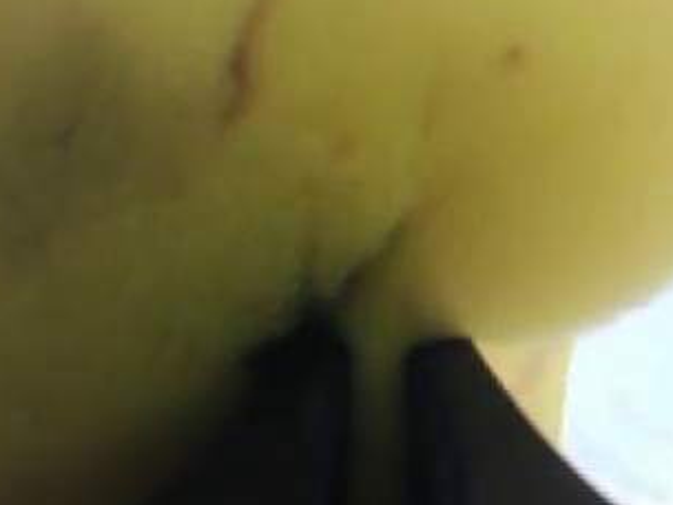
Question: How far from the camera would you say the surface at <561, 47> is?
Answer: 137 millimeters

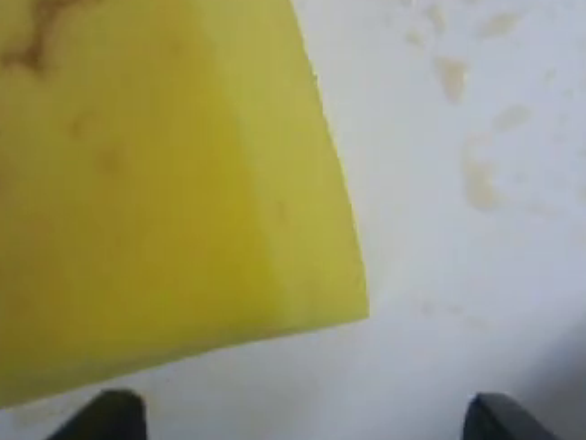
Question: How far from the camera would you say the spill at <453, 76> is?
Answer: 194 millimeters

